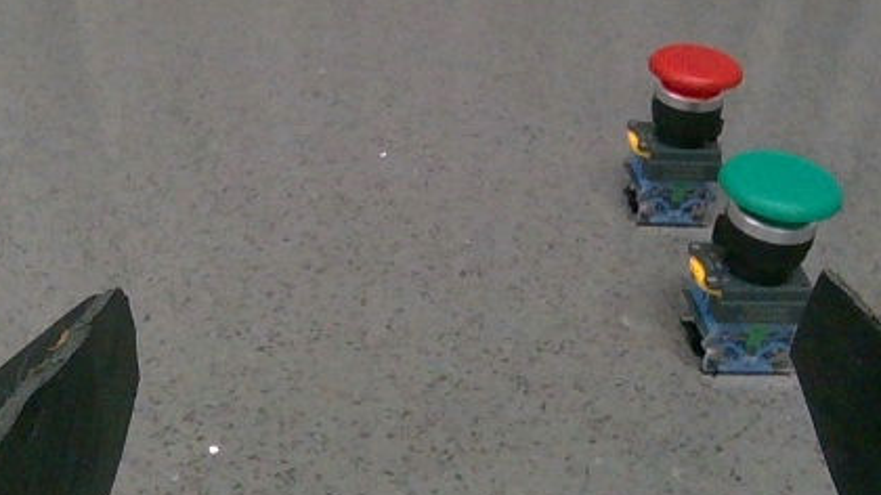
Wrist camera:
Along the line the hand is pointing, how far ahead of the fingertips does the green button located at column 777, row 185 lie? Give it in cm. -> Approximately 14.3 cm.
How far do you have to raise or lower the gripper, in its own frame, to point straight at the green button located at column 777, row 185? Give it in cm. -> It's 8.0 cm down in the gripper's frame.
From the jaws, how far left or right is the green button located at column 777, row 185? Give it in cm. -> 11.8 cm to the right, approximately.
